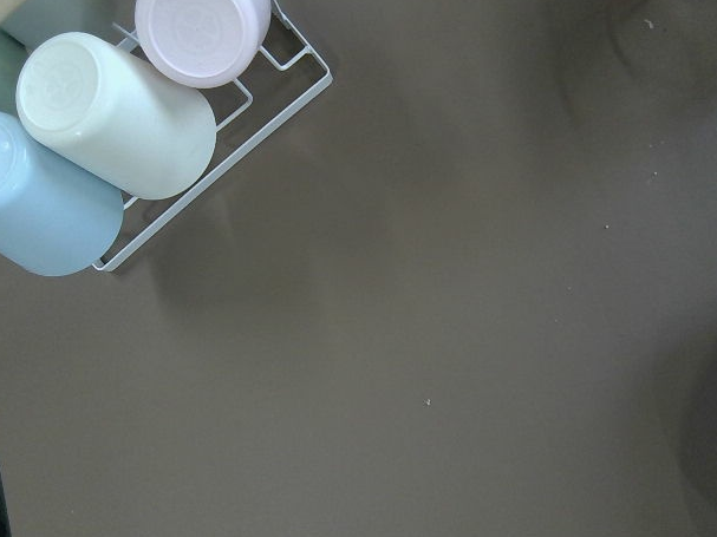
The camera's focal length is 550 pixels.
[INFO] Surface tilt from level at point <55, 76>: 2°
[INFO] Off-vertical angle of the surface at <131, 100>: 23°
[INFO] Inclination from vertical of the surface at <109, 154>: 16°
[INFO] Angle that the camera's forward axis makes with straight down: 7°
